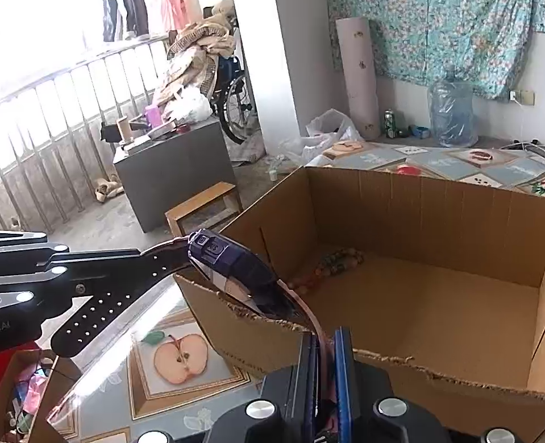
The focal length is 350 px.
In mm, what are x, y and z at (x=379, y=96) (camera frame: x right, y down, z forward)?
(683, -847, 2149)

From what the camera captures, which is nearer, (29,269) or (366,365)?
(366,365)

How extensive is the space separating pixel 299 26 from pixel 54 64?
1.71 meters

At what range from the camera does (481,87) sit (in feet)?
5.57

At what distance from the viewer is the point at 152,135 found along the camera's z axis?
64.45 inches

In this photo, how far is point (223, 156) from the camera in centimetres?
170.5

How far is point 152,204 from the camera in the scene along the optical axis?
1655 millimetres

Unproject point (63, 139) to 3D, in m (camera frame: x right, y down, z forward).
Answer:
(-1.541, -0.623, 2.183)

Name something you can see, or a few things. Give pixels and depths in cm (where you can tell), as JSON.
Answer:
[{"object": "watch", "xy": [240, 279], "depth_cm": 14.5}, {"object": "loose water jug", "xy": [450, 112]}]

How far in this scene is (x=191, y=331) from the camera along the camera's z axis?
1.262 feet

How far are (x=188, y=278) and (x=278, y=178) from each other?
1613 millimetres

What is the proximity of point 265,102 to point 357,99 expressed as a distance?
0.56 metres

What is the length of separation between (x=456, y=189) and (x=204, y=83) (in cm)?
195.4

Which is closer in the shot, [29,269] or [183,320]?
[29,269]

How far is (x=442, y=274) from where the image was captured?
36.2cm

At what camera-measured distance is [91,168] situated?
7.847 ft

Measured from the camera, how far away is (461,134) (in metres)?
1.79

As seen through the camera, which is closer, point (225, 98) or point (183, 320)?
point (183, 320)
